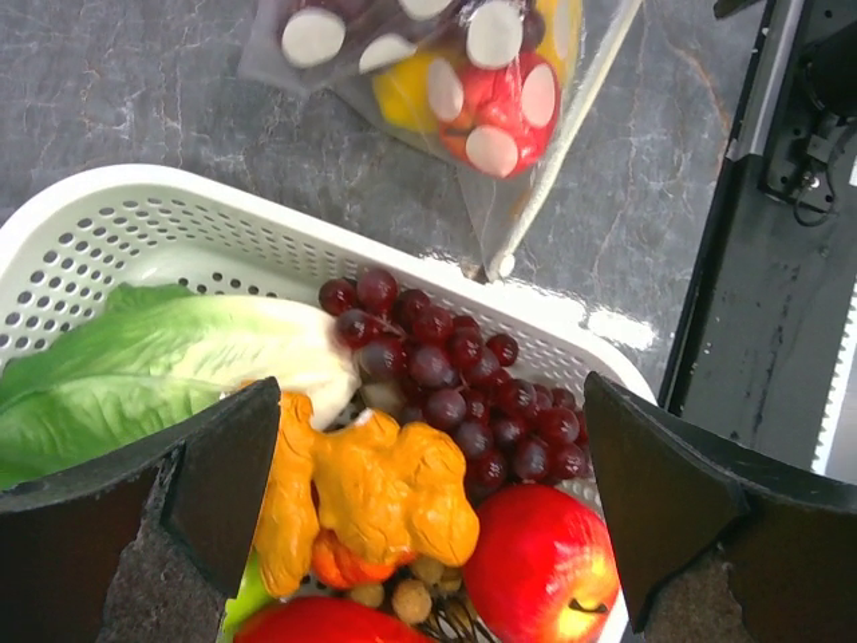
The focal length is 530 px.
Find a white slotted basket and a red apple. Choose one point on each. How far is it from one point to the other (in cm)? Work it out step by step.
White slotted basket: pixel (105, 228), depth ≈ 27.9 cm
Red apple: pixel (496, 114), depth ≈ 26.5 cm
Difference in the image plane ≈ 21.5 cm
Depth difference = 27.9 − 26.5 = 1.4 cm
Straight-line distance = √(difference in the image plane² + depth difference²) = √(21.5² + 1.4²) = 21.5 cm
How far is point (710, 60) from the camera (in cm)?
39.7
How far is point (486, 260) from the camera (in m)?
0.36
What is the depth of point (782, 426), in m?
0.39
